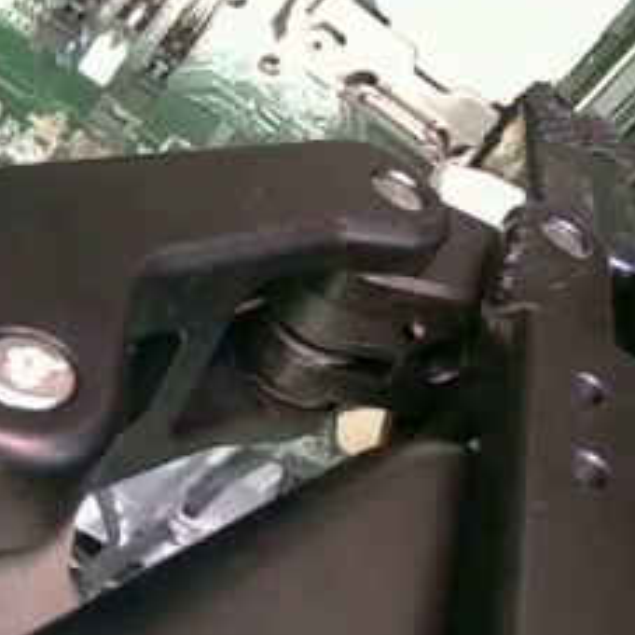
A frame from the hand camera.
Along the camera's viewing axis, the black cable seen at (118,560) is 31.9 cm out.
